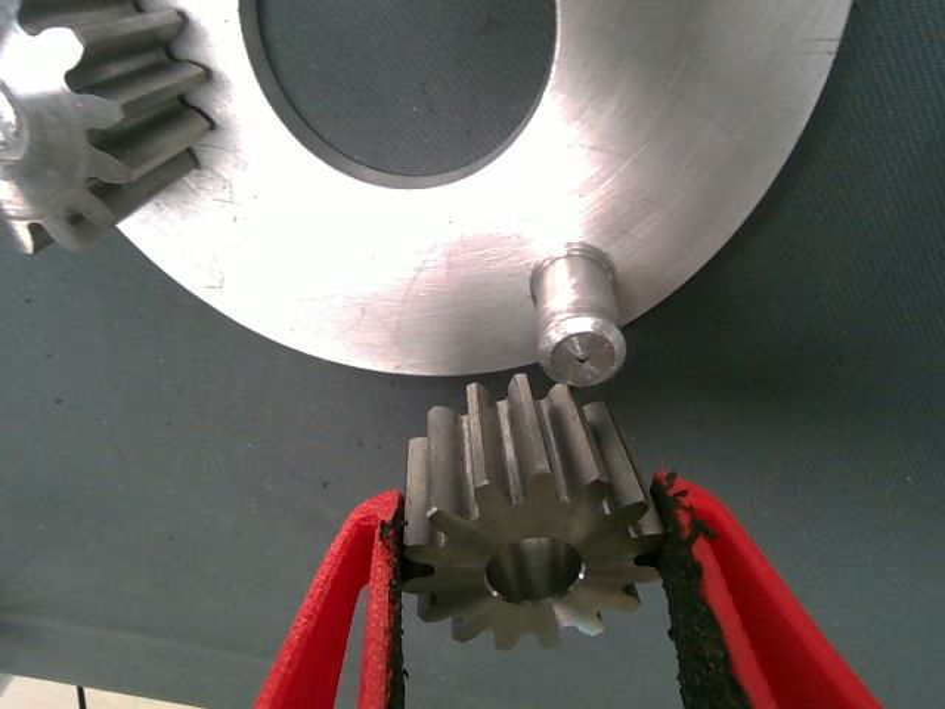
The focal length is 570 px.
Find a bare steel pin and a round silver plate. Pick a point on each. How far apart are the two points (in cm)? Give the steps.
Bare steel pin: at (581, 315), depth ≈ 9.3 cm
Round silver plate: at (445, 290), depth ≈ 11.6 cm
Difference in the image plane ≈ 2.5 cm
Depth difference = 11.6 - 9.3 = 2.3 cm
Straight-line distance = √(difference in the image plane² + depth difference²) = √(2.5² + 2.3²) = 3.4 cm
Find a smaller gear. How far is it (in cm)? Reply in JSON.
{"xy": [529, 533], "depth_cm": 8.4}
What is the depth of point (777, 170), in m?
0.10
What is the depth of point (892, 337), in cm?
12.4
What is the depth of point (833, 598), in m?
0.18
